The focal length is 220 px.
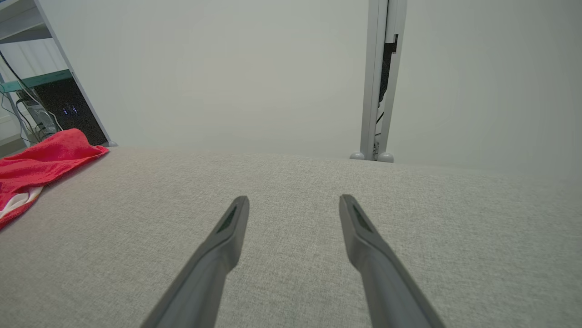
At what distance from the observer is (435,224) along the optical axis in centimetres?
19.0

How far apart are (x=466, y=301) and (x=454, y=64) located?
47.8cm

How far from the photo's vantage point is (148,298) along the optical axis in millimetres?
154

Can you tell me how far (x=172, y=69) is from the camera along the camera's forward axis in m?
0.63

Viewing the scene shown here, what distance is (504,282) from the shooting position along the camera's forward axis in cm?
14.2

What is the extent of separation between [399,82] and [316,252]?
1.518 feet

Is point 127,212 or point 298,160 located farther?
point 298,160

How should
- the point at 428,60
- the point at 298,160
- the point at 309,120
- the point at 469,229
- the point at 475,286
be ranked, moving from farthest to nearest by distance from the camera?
the point at 309,120
the point at 428,60
the point at 298,160
the point at 469,229
the point at 475,286

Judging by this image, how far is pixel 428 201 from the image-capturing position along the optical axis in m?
0.22

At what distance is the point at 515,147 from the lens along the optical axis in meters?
0.47

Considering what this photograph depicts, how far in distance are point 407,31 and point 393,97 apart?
12.7cm

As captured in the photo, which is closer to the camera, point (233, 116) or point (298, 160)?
point (298, 160)

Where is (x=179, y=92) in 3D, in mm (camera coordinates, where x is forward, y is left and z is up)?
(661, 334, 267)

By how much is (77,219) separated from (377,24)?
1.893 feet

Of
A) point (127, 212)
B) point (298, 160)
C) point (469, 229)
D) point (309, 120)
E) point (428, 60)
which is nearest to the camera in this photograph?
point (469, 229)

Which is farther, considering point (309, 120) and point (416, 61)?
point (309, 120)

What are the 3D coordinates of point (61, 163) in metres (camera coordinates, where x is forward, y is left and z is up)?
(0.344, 0.370, 0.031)

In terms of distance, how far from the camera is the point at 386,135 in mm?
553

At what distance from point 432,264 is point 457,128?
1.523 feet

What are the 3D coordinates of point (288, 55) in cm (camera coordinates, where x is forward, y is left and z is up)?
(51.7, 0.7, 29.4)

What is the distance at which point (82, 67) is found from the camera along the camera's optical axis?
0.72m

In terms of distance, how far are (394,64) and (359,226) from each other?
19.83 inches

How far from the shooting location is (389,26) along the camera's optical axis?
438mm
